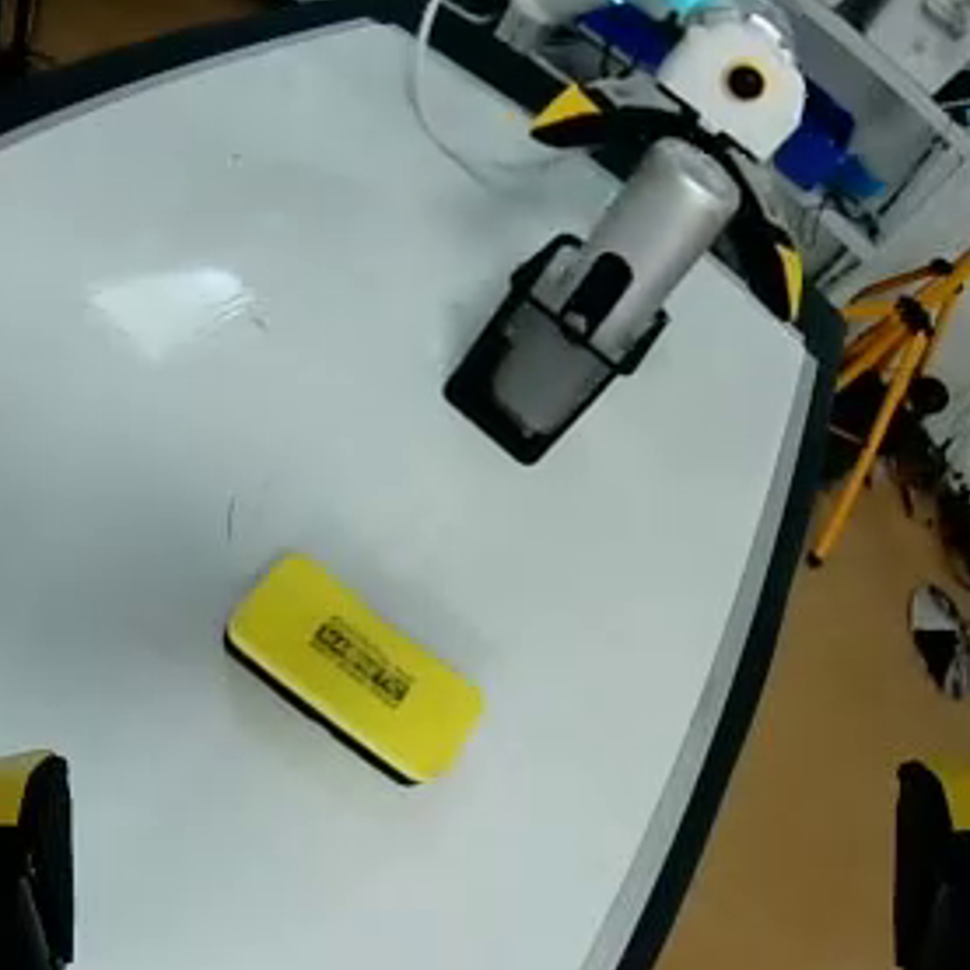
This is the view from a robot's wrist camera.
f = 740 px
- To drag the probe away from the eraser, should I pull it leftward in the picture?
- no
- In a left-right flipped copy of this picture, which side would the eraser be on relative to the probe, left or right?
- right
